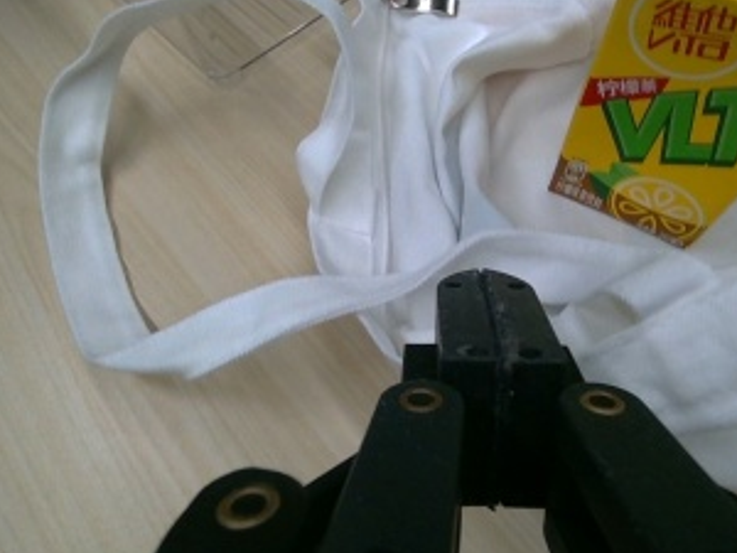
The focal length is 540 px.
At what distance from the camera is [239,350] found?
6.67 inches

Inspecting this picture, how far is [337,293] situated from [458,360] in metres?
0.10

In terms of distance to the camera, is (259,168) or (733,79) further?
(259,168)

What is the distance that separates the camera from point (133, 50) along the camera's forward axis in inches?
11.35

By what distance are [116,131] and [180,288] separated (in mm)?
94

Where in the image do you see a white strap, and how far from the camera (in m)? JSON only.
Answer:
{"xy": [276, 308], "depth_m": 0.171}

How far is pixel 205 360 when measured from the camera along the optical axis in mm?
174

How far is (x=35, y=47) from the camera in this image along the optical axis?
0.30m

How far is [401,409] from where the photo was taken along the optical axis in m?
0.07

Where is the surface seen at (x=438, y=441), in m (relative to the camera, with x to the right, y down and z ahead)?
(0.008, 0.019, 0.061)

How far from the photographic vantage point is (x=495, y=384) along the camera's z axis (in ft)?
0.24

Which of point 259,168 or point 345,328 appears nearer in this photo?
point 345,328

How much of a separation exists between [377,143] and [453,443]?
0.19 meters

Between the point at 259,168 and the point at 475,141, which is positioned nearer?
the point at 475,141

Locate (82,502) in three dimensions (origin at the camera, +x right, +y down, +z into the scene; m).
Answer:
(-0.099, 0.079, 0.197)

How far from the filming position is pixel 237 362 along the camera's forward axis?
0.21 m

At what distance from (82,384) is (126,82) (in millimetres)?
153

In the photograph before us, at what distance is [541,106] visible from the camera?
23.6 cm
